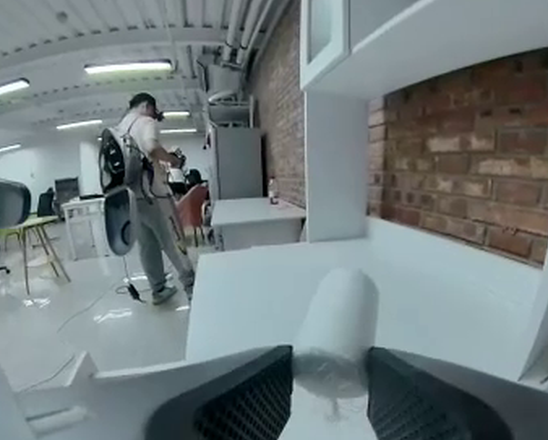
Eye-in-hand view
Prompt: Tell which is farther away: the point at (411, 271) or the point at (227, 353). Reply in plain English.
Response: Between the point at (411, 271) and the point at (227, 353), the object deeper in the scene is the point at (411, 271).

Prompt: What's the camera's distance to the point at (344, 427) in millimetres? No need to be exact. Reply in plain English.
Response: Along the camera's viewing axis, the point at (344, 427) is 195 mm out.

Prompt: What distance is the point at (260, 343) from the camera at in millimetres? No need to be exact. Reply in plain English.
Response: The camera sees the point at (260, 343) at a depth of 353 mm.

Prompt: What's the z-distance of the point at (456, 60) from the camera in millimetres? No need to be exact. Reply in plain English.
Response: The photo places the point at (456, 60) at a depth of 393 mm.

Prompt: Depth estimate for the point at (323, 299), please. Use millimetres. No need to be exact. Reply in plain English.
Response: The range from the camera to the point at (323, 299) is 113 mm.

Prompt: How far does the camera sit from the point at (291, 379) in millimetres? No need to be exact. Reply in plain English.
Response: From where the picture was taken, the point at (291, 379) is about 95 mm away.

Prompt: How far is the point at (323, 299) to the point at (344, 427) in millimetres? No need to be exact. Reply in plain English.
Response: The distance of the point at (323, 299) from the point at (344, 427) is about 196 mm.

